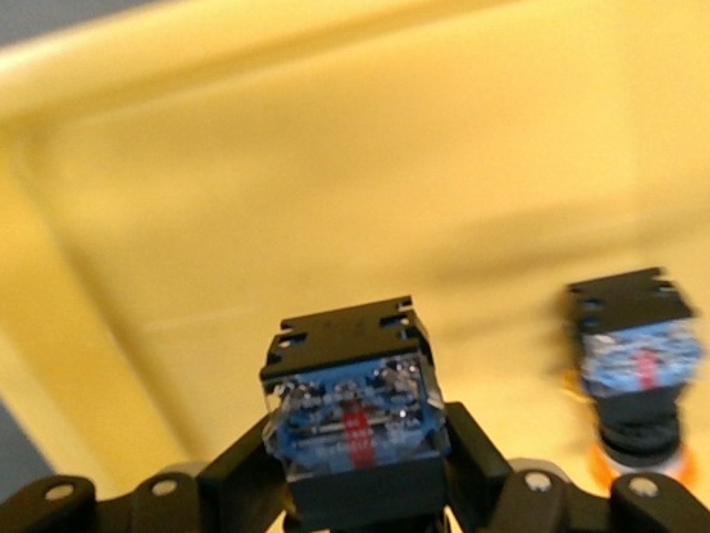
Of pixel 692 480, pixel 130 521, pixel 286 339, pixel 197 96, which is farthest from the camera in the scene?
pixel 692 480

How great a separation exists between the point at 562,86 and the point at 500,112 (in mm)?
19

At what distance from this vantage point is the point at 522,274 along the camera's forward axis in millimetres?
197

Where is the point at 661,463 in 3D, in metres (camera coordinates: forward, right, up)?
(0.193, 0.102, -0.066)

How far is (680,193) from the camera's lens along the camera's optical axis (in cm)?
17.8

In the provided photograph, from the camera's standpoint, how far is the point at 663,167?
0.572ft

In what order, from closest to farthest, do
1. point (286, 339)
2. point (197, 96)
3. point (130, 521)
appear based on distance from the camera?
1. point (130, 521)
2. point (286, 339)
3. point (197, 96)

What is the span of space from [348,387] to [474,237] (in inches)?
3.31

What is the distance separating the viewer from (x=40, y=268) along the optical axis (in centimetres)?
19.6

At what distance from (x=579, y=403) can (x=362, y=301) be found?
9.5cm

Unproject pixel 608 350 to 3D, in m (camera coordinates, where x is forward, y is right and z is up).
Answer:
(0.176, 0.077, -0.025)

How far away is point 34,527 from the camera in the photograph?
0.342ft

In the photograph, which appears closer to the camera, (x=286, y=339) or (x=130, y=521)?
(x=130, y=521)

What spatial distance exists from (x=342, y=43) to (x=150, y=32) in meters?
0.050

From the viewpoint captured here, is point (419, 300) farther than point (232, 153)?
Yes

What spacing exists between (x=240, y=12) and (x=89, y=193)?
8.6 centimetres

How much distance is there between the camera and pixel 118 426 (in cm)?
22.2

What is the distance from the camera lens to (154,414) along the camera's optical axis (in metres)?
0.235

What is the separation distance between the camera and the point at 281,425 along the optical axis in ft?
0.414

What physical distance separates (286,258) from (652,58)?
127 millimetres

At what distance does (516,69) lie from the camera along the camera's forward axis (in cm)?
16.2

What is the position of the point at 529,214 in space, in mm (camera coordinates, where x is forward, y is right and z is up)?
(186, 56, 17)

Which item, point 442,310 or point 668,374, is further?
point 442,310
